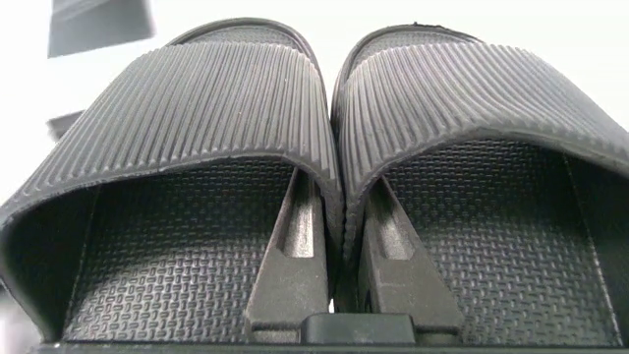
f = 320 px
Prompt: How far away from the viewer does the point at (x=213, y=217) sit?
(A) 0.054 m
(B) 0.110 m
(C) 0.158 m
(D) 0.077 m
Response: (B) 0.110 m

Prompt: How far from the camera would you say the point at (x=482, y=186) is?
(A) 0.051 m
(B) 0.111 m
(C) 0.075 m
Response: (B) 0.111 m

Prompt: More than 0.06 m between the camera and the point at (x=469, y=202)?
(A) Yes
(B) No
Response: (A) Yes

Prompt: In this picture, how far from the camera is the point at (x=212, y=225)?
(A) 0.109 m
(B) 0.177 m
(C) 0.041 m
(D) 0.067 m
Response: (A) 0.109 m

